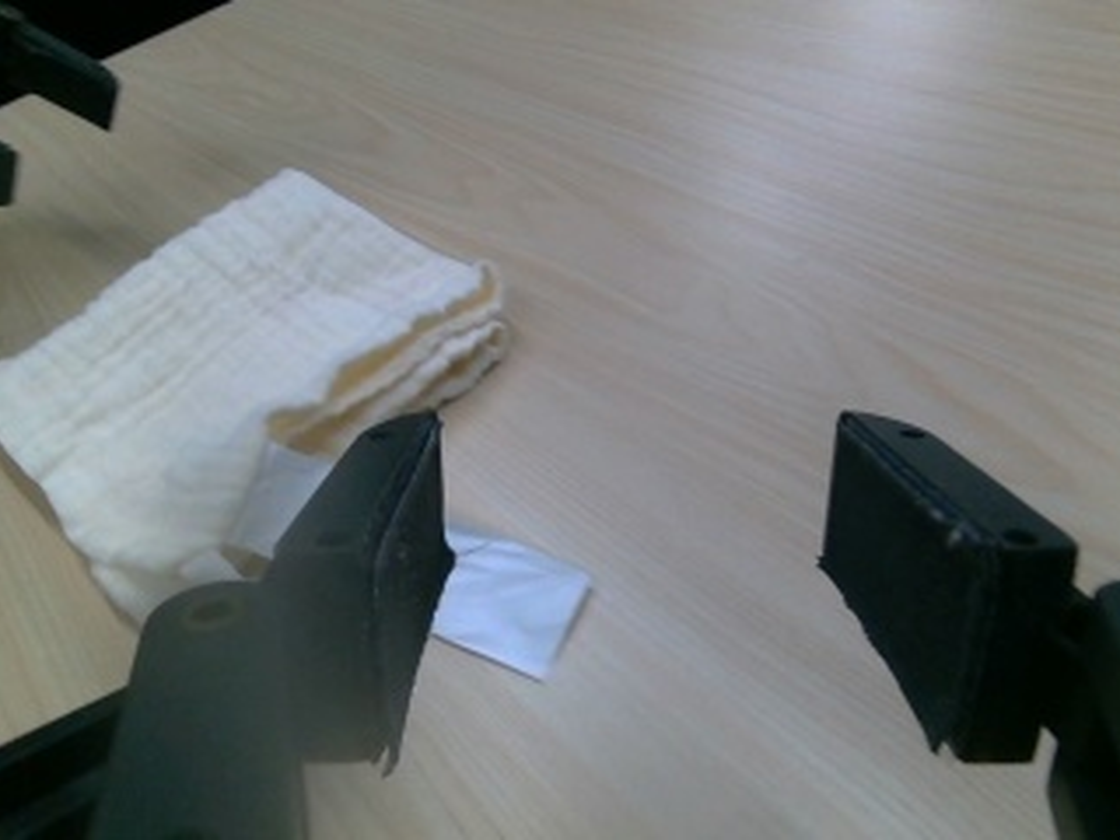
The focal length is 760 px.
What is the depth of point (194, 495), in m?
0.20
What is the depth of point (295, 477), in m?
0.21
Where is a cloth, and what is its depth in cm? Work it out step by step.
Location: (229, 351)
Endpoints: (53, 511), (433, 249)
Size in the image = √((433 − 53)² + (511 − 249)²) = 462 px
Real size ≈ 14.1 cm
Distance from the camera = focal length × real size / size in the image = 760 × 14.1 / 462 = 23.2 cm
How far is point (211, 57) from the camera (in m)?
0.48
